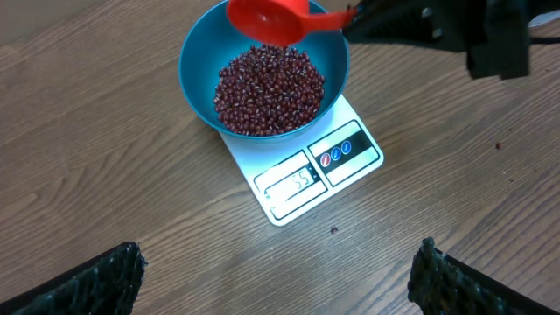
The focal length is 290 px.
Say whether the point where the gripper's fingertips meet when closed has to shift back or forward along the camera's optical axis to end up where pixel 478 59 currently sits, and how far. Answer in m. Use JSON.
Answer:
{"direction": "forward", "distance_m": 0.063}

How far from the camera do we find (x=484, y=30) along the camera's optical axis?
0.508ft

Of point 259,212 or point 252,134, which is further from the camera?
point 259,212

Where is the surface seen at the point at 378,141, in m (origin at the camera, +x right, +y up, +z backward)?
(0.120, 0.021, -0.351)

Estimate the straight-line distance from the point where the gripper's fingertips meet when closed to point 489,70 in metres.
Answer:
0.159

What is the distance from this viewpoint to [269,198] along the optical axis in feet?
1.053

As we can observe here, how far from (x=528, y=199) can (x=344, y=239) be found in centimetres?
21.6

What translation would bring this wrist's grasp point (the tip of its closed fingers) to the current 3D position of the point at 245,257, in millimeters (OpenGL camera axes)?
(-39, -79, -226)

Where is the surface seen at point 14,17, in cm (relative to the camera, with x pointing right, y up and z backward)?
(-42.1, 22.3, -44.7)

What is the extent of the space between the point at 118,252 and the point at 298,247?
0.258 m

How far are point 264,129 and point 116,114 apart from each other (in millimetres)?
223

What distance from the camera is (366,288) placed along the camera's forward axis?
1.001ft

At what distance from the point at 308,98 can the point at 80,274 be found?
10.85 inches

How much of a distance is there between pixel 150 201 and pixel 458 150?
1.245 feet

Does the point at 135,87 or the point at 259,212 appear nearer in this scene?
the point at 259,212

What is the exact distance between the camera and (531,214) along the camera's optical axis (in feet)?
1.041

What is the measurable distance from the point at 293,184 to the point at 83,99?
0.320m

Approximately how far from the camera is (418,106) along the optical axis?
36.2 cm

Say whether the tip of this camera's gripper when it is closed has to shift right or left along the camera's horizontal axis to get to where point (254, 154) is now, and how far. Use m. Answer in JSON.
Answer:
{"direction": "left", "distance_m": 0.030}

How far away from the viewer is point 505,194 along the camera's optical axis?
32.5cm

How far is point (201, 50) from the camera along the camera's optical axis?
0.306 meters

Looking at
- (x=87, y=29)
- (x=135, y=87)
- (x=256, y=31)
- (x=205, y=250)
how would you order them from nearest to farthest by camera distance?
(x=256, y=31) < (x=205, y=250) < (x=135, y=87) < (x=87, y=29)

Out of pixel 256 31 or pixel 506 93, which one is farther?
pixel 506 93

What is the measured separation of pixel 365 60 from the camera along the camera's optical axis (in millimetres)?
386

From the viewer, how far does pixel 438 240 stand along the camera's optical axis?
315 mm

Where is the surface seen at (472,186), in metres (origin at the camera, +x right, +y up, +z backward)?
(0.224, -0.033, -0.330)

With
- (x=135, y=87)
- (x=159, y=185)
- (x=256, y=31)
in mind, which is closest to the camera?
(x=256, y=31)
